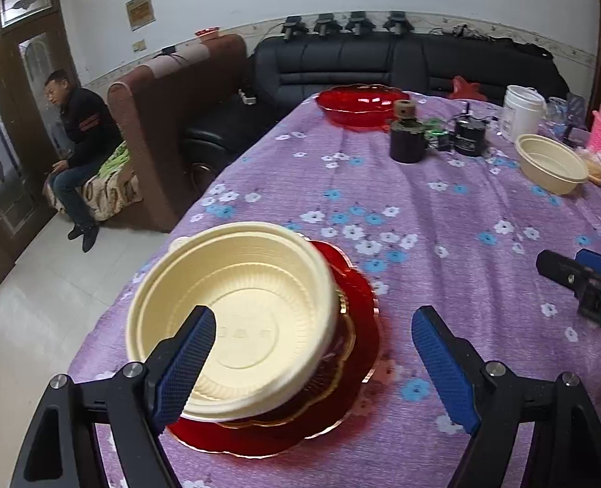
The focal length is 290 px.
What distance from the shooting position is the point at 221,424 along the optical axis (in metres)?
0.170

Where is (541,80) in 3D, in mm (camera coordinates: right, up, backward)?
(1268, 849, -942)

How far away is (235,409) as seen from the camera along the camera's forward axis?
0.124 metres

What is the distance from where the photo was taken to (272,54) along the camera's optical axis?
1.391m

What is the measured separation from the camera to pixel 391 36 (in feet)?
3.923

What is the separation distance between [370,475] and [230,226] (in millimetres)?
215

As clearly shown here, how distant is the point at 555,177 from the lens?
29.2cm

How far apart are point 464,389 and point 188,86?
1561 millimetres

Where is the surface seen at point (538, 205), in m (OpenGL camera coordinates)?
(0.339, 0.050, -0.310)

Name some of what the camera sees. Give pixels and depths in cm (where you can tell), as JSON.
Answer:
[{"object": "black jar", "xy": [470, 137], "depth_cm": 40.2}, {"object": "white tub", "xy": [521, 111], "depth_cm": 38.6}, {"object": "black sofa", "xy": [363, 59], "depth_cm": 124.1}, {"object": "man", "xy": [78, 144], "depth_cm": 138.4}, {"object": "red glass bowl", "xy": [361, 105]}, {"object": "dark cup", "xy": [407, 142], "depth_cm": 40.3}]

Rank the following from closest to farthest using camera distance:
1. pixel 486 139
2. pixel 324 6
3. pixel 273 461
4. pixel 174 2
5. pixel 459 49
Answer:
pixel 273 461 < pixel 486 139 < pixel 459 49 < pixel 324 6 < pixel 174 2

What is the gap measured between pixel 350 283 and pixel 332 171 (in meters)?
0.232

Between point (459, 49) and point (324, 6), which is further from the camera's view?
point (324, 6)

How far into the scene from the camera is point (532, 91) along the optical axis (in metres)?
0.386

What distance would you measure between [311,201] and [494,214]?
0.245 m

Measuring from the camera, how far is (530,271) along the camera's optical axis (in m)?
0.247

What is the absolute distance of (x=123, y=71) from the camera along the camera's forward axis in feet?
6.451

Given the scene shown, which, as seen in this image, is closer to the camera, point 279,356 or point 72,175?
point 279,356
